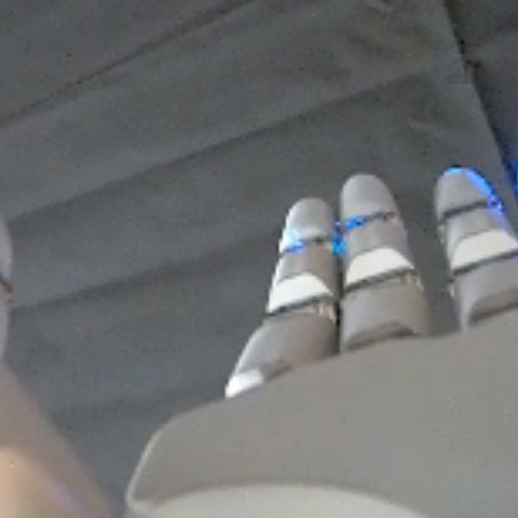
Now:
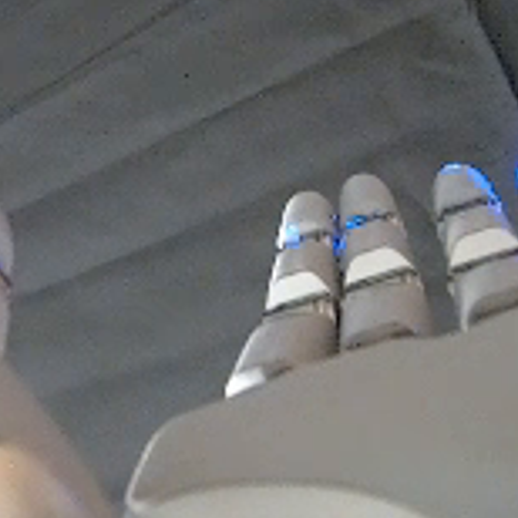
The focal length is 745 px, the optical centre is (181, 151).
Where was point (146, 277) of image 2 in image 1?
[115, 311]
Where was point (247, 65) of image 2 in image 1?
[236, 106]
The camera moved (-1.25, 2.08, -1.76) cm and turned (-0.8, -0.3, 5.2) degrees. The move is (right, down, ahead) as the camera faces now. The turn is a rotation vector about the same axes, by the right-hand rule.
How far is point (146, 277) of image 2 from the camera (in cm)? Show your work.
Match in image 1: (115, 311)
Lens distortion: small, but non-square pixels can throw off triangulation
Estimated depth ≈ 71.4 cm
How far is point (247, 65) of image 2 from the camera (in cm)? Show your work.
Match in image 1: (236, 106)
Lens distortion: small, but non-square pixels can throw off triangulation
Estimated depth ≈ 68.6 cm
